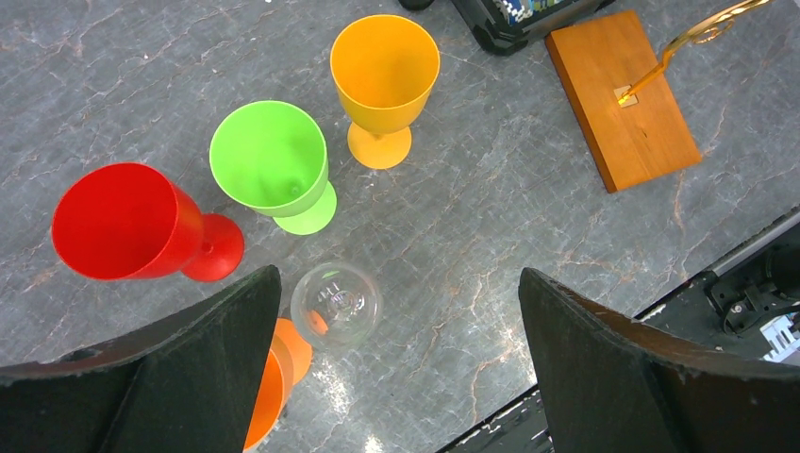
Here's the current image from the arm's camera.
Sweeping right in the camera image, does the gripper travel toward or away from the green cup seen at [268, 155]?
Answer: Away from
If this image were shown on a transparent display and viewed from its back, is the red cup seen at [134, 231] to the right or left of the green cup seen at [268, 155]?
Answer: Right
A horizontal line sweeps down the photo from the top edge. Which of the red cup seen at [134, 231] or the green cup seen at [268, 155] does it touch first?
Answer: The green cup
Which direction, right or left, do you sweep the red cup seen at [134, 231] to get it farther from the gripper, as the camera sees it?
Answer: Left
